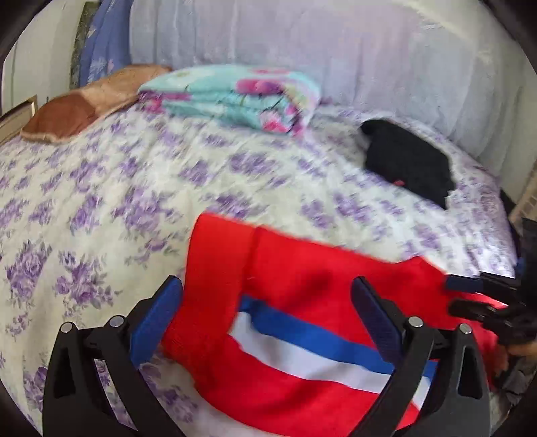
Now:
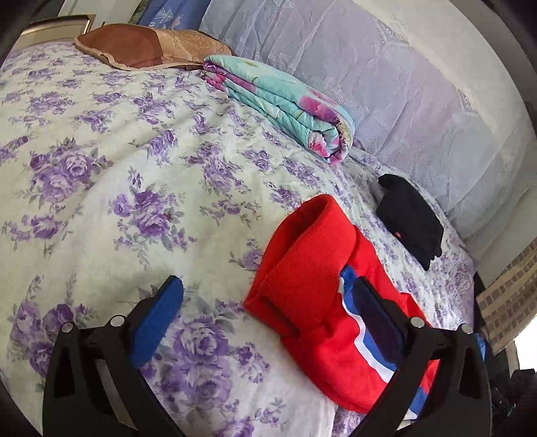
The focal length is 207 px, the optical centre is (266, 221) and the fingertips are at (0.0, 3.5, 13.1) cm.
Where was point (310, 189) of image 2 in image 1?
[260, 180]
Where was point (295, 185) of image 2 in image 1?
[239, 184]
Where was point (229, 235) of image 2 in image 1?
[153, 275]
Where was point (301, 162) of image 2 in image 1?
[252, 151]
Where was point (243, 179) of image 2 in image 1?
[176, 205]
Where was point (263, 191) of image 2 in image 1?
[196, 210]
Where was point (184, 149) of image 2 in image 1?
[113, 201]
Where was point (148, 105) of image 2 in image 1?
[82, 173]
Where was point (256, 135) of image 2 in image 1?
[192, 148]
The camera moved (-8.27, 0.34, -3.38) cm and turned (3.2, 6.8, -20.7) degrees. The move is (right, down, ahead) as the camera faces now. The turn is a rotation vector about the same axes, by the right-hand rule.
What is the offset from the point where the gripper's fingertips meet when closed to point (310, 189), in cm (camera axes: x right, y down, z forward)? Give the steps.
Match in image 1: (260, 180)
Lens distortion: small
Without the rotation = (260, 180) rotated by (-3.2, -6.8, 20.7) degrees = (249, 188)
Disparity in x = 249 - 310 = -61 px
Pixels from centre = 249 - 266 = -17 px
Depth = (focal length × move right - pixels from centre × move ahead) / disparity = (207 × (-8.27) - (-17) × (-3.38)) / (-61) = (-1711.89 - 57.46) / (-61) = -1769.35 / (-61) = 29.0 cm
Right of the camera = (x - centre x) × depth / focal length = (310 - 266) × 29.0 / 207 = 6.2 cm
Down from the camera = (y - centre y) × depth / focal length = (189 - 221) × 29.0 / 207 = -4.5 cm
From the fingertips = (right, down, depth) - fingertips = (6.2, -4.5, 29.0) - (0.0, 3.5, 13.1) = (6.2, -8.0, 15.9) cm
Between the fingers? no
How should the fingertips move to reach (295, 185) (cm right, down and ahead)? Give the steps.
Match in image 1: (239, 184)
Lens distortion: small
Without the rotation = (239, 184) rotated by (-3.2, -6.8, 20.7) degrees = (227, 183)
Disparity in x = 227 - 295 = -68 px
Pixels from centre = 227 - 266 = -39 px
Depth = (focal length × move right - pixels from centre × move ahead) / disparity = (207 × (-8.27) - (-39) × (-3.38)) / (-68) = (-1711.89 - 131.82) / (-68) = -1843.71 / (-68) = 27.1 cm
Right of the camera = (x - centre x) × depth / focal length = (295 - 266) × 27.1 / 207 = 3.8 cm
Down from the camera = (y - centre y) × depth / focal length = (185 - 221) × 27.1 / 207 = -4.7 cm
From the fingertips = (right, down, depth) - fingertips = (3.8, -4.7, 27.1) - (0.0, 3.5, 13.1) = (3.8, -8.2, 14.0) cm
Between the fingers? no
